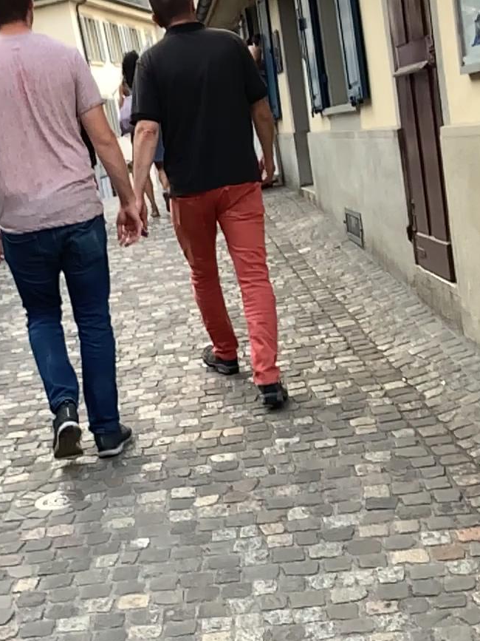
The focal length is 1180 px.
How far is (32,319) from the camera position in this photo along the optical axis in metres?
4.57

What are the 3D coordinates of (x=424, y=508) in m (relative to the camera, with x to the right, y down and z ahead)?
(0.58, 0.58, 3.70)

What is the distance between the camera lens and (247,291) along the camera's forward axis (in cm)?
495

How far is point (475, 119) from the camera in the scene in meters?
4.58

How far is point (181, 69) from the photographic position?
4.96m

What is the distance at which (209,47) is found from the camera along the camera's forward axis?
5055 mm

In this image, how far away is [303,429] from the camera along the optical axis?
15.1 feet

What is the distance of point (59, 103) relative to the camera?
14.6 ft

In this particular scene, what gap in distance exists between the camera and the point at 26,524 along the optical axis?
402 centimetres

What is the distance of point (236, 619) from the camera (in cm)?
313
